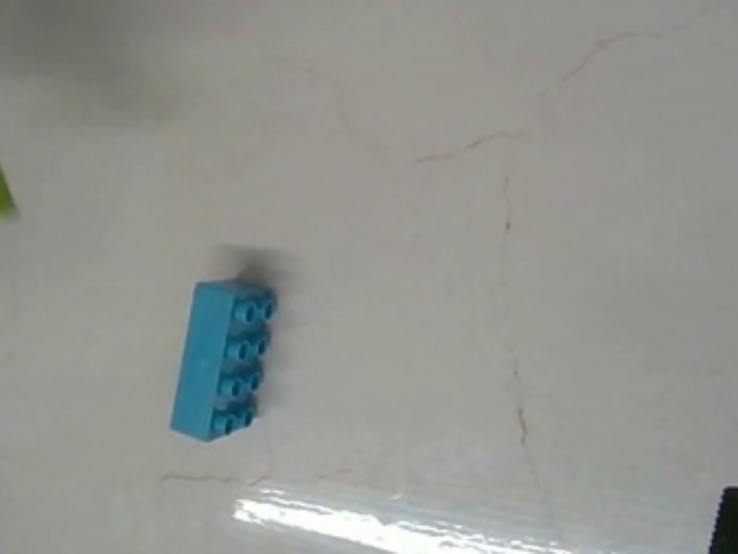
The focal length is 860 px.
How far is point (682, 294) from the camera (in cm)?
30.6
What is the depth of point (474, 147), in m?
0.339
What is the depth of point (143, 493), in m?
0.404
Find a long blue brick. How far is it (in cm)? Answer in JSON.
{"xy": [231, 314], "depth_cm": 35.2}
